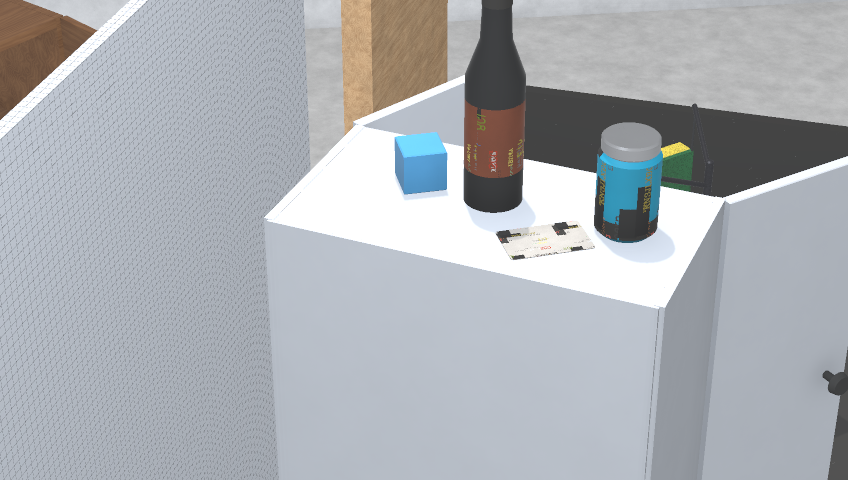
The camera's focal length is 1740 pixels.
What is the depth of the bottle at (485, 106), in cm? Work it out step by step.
True size ~ 5.8 cm
Edges: (464, 106), (524, 106)
Apparent size = 524 - 464 = 60 px
Depth = focal length * true size / apparent size = 1740 * 5.8 / 60 = 168.2 cm
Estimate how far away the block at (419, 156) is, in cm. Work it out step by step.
True size ~ 6.0 cm
Edges: (417, 134), (424, 191)
Apparent size = sqrt((424 - 417)**2 + (191 - 134)**2) = 57 px
Depth = focal length * true size / apparent size = 1740 * 6.0 / 57 = 183.2 cm
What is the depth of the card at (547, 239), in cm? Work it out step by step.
True size ~ 8.4 cm
Edges: (503, 246), (586, 234)
Apparent size = sqrt((586 - 503)**2 + (246 - 234)**2) = 84 px
Depth = focal length * true size / apparent size = 1740 * 8.4 / 84 = 174.0 cm
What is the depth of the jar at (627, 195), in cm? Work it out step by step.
True size ~ 11.6 cm
Edges: (625, 242), (632, 122)
Apparent size = sqrt((632 - 625)**2 + (242 - 122)**2) = 120 px
Depth = focal length * true size / apparent size = 1740 * 11.6 / 120 = 168.2 cm
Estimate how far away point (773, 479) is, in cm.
202.2
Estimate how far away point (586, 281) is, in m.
1.638
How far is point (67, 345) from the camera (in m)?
2.015
